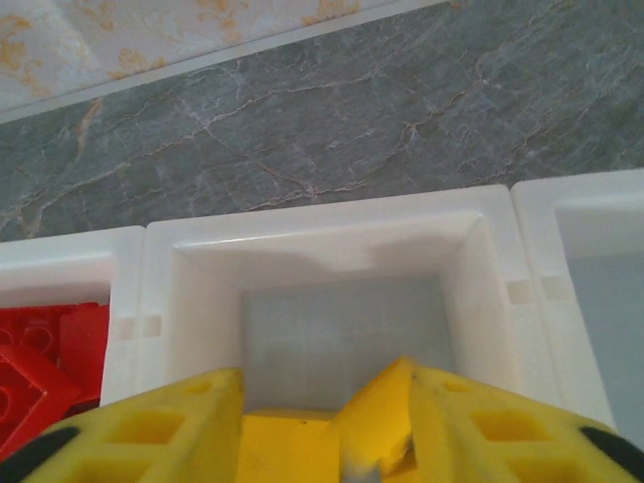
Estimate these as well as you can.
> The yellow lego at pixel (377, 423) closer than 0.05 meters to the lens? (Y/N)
N
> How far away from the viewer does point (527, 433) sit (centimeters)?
Approximately 6.9 centimeters.
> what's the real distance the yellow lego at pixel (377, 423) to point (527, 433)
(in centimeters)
It's about 7.3 centimeters.
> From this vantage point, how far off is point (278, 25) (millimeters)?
I'd estimate 274 millimeters.
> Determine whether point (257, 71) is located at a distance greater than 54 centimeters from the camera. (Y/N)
N
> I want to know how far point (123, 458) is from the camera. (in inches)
I'd estimate 2.3 inches.
